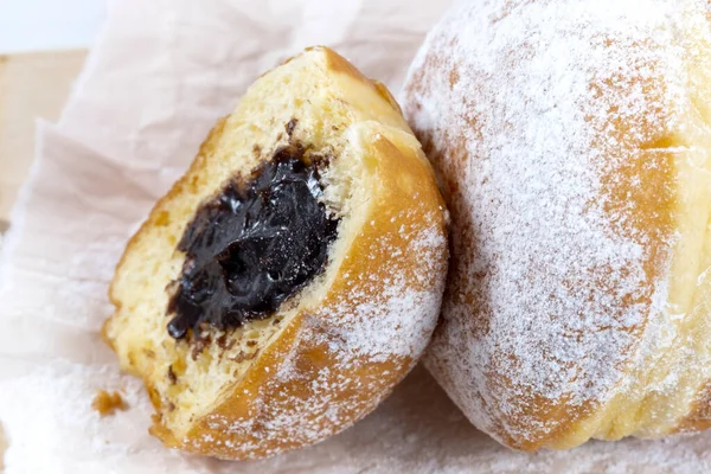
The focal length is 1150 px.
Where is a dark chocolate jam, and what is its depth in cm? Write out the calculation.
Location: (251, 247)
Endpoints: (175, 337), (315, 164)
Apparent span = √((315 - 175)² + (337 - 164)²) = 223 px
Physical span ≈ 4.2 cm
Depth = focal length × physical span / apparent span = 1150 × 4.2 / 223 = 21.7 cm
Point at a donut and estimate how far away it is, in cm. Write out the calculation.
Location: (284, 268)
Endpoints: (196, 453), (377, 83)
Apparent span = √((377 - 196)² + (453 - 83)²) = 412 px
Physical span ≈ 7.7 cm
Depth = focal length × physical span / apparent span = 1150 × 7.7 / 412 = 21.5 cm
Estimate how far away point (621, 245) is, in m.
0.190
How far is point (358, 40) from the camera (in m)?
0.279
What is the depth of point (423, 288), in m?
0.211
